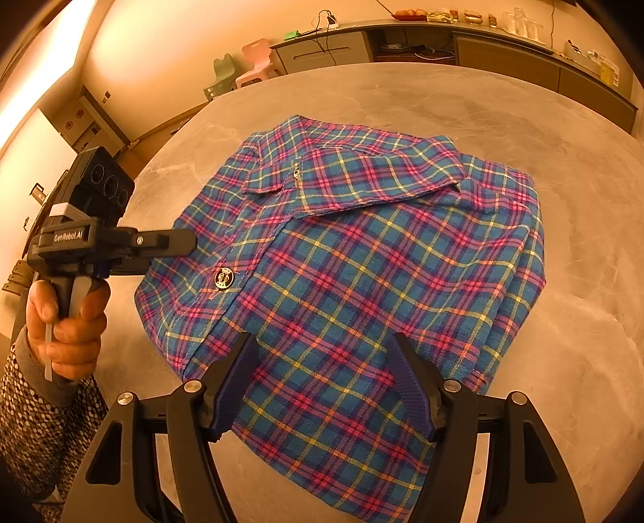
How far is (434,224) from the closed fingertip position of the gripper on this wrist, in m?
0.090

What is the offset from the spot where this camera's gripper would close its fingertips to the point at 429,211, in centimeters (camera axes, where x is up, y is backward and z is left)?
(7.1, -0.5, -6.2)

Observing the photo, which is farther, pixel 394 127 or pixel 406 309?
pixel 394 127

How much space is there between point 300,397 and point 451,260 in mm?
105

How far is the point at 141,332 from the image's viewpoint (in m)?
0.177

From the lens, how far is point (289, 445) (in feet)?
0.330

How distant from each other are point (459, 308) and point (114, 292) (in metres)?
0.338

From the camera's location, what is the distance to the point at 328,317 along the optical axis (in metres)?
0.124

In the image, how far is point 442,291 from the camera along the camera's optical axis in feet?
0.379

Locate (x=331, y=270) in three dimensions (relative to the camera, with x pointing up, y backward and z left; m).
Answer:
(0.000, -0.129, -0.005)

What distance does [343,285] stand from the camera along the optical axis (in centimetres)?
12.7

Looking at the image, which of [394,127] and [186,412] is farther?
[394,127]

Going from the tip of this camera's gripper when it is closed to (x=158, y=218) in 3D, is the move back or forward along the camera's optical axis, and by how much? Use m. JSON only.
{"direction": "forward", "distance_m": 0.129}

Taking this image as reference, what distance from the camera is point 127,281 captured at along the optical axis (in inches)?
8.71

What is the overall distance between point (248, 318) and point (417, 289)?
0.090m

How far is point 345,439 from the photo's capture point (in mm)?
99

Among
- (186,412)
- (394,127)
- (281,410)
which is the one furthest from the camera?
(394,127)

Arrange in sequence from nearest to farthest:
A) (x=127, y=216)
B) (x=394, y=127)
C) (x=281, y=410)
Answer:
(x=281, y=410)
(x=394, y=127)
(x=127, y=216)

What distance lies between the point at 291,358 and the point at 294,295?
3.3 cm

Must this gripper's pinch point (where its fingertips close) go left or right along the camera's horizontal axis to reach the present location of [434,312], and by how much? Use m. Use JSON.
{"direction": "right", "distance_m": 0.054}

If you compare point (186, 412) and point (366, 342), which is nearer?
point (186, 412)

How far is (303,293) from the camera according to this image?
128 mm

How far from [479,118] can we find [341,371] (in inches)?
10.14

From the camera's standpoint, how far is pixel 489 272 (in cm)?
10.3

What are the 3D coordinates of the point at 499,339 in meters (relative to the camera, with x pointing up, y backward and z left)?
(-0.032, -0.093, -0.084)

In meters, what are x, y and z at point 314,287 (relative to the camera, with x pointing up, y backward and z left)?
(-0.009, -0.128, 0.003)

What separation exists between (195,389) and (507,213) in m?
0.178
